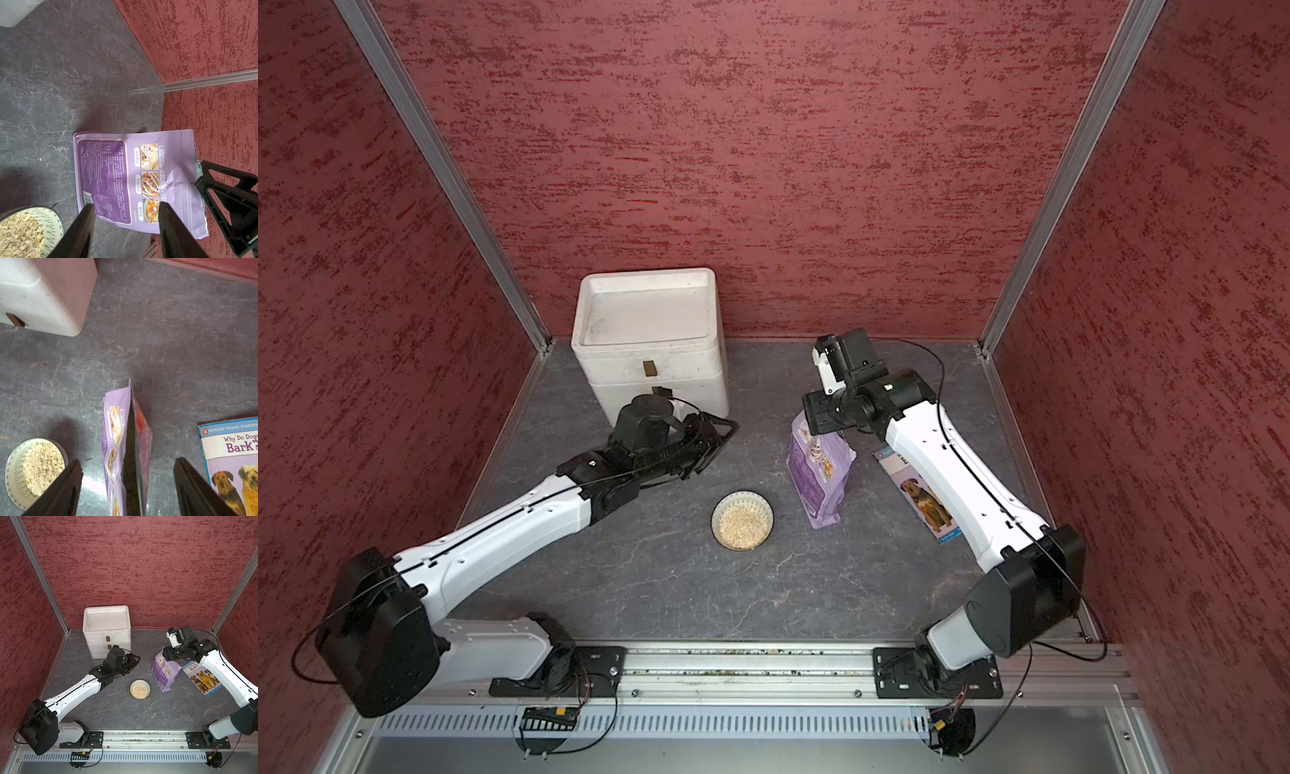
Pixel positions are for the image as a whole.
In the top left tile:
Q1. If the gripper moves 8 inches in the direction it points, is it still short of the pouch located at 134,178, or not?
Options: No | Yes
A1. No

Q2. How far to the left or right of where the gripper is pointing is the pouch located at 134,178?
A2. right: 1.3 centimetres

